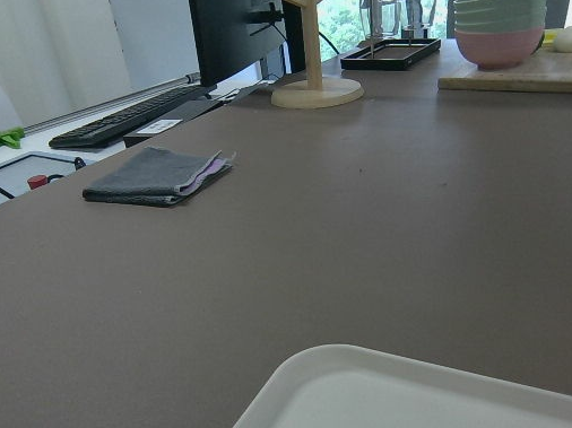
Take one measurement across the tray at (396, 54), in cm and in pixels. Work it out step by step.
Actual span: about 17.0 cm
Edge pixels: (343, 57), (430, 54)
Span in pixels = sqrt((430 - 343)^2 + (57 - 54)^2) = 87 px
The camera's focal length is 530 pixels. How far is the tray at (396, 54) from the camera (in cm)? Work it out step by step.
Depth = focal length * actual span / span in pixels = 530 * 17.0 / 87 = 103.6 cm
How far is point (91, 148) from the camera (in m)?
1.08
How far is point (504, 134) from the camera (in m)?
0.60
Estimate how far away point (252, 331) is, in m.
0.33
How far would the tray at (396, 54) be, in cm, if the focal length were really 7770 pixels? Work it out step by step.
Depth = focal length * actual span / span in pixels = 7770 * 17.0 / 87 = 1518.3 cm
